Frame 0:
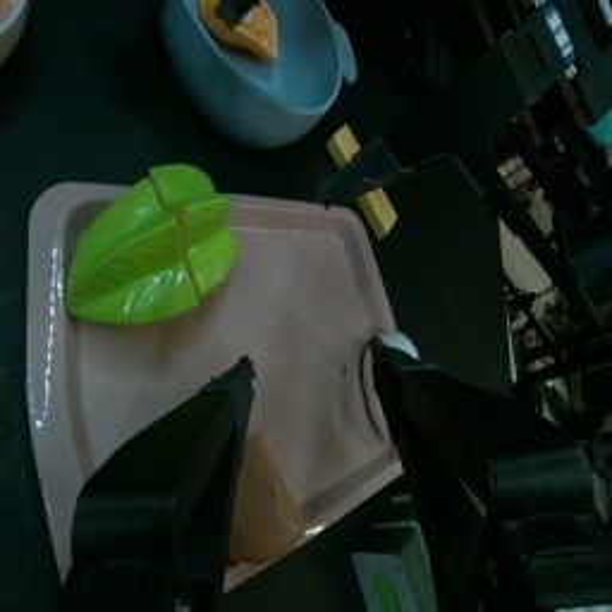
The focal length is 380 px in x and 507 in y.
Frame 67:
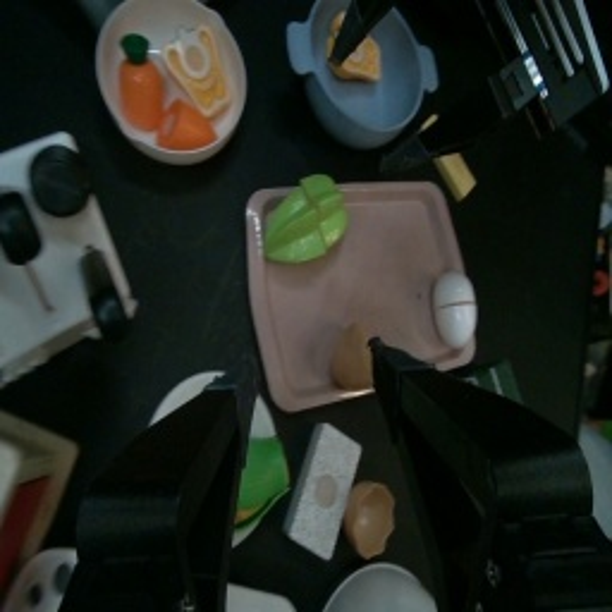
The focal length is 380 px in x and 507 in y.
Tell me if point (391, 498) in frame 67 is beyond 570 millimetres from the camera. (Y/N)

N

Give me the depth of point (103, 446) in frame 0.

Around 151 millimetres

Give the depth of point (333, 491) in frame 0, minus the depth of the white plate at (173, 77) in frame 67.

-105 millimetres

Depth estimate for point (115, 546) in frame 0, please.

Around 69 millimetres

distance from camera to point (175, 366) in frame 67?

Around 288 millimetres

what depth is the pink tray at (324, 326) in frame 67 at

Around 328 millimetres

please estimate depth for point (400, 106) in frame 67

Around 377 millimetres

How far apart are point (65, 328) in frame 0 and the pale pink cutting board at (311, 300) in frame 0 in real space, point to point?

Around 143 millimetres

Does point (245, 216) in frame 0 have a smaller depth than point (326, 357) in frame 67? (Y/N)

Y

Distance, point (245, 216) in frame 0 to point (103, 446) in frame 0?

Around 121 millimetres

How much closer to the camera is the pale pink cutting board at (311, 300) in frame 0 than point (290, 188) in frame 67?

99 millimetres

